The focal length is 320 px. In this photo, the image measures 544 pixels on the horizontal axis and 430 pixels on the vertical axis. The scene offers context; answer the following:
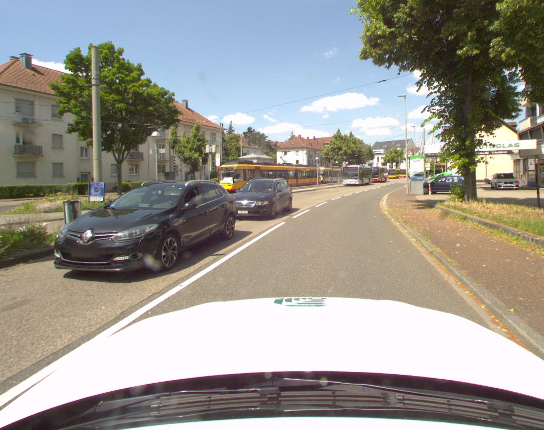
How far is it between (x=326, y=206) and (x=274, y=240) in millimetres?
9220

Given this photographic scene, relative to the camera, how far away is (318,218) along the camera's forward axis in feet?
39.1

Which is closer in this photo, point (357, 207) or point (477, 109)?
point (477, 109)

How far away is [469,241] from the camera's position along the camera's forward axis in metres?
6.70

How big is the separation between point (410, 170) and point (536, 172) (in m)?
16.4

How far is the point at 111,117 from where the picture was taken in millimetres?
25751

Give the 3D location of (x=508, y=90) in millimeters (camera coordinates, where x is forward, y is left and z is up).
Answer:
(13659, -11030, 5665)

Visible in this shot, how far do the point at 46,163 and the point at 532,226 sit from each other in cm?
3888

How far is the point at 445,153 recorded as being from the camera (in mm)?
12456

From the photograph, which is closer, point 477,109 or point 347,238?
point 347,238

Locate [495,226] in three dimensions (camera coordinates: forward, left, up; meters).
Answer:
(7.80, -5.63, -0.29)

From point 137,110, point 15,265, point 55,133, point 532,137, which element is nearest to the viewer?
point 15,265

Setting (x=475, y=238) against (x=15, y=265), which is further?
(x=475, y=238)

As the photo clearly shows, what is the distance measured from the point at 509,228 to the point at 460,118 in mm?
6622

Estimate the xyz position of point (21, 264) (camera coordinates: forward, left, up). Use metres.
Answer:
(6.26, 4.44, -0.83)

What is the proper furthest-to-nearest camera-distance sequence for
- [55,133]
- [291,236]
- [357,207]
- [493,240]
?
[55,133] → [357,207] → [291,236] → [493,240]

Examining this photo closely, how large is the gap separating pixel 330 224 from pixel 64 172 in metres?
34.4

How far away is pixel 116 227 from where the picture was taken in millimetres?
5053

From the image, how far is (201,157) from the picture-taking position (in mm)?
35057

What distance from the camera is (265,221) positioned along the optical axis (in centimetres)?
1157

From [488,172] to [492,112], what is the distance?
48283 mm

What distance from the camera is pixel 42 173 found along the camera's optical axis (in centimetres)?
3312

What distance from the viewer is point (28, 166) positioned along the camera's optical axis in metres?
32.2
